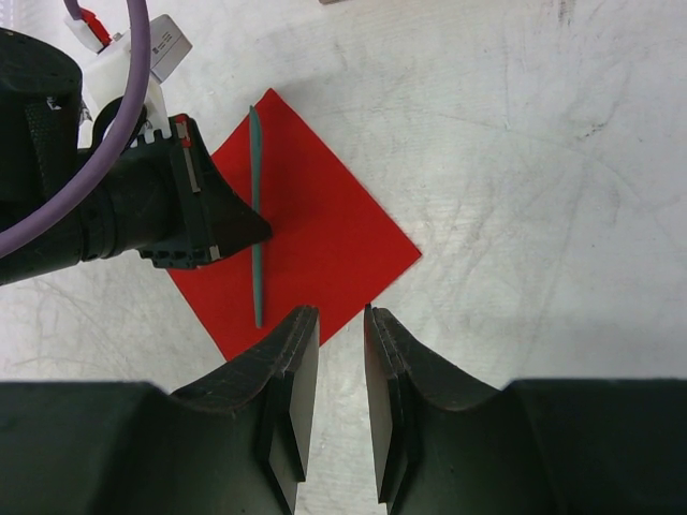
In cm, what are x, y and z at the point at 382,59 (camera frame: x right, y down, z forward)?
(3.3, -15.8, 33.7)

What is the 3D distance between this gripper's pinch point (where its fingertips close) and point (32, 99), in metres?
0.141

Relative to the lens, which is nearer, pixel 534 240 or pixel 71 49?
pixel 534 240

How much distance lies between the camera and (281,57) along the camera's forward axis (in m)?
0.373

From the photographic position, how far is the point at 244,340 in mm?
382

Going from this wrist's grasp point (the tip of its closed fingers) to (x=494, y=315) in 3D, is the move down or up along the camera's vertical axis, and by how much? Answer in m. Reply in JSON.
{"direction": "down", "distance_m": 0.024}

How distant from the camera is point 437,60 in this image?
32.1 centimetres

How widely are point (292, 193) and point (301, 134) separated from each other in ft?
0.168

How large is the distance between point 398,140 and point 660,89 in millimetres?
172

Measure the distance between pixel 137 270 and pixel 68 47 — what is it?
282 mm

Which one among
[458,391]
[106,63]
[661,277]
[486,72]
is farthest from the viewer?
[486,72]

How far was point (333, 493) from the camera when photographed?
349 mm

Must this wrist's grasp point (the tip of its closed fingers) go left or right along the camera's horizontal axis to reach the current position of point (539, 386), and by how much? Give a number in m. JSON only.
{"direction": "right", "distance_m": 0.019}

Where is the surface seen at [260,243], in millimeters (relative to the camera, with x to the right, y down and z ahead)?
(-72, -11, 375)

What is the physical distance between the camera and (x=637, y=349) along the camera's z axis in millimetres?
269

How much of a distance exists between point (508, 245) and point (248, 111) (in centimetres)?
25.4

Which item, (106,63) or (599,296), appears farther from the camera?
(599,296)

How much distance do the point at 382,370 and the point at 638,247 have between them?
9.90 inches

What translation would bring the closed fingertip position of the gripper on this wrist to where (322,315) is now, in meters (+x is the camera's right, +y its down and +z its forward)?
(-0.013, 0.031, 0.203)

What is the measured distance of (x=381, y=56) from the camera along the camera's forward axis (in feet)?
1.107

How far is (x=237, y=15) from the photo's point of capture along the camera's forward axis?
0.392 meters

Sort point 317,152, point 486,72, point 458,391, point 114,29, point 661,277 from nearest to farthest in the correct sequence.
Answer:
point 458,391
point 661,277
point 486,72
point 317,152
point 114,29

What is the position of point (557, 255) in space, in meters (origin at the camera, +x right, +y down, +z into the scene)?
(0.148, 0.000, 0.287)

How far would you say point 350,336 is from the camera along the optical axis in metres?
0.344

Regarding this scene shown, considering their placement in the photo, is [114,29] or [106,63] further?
[114,29]

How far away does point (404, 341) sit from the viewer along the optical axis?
0.104 m

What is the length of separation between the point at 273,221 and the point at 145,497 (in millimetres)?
345
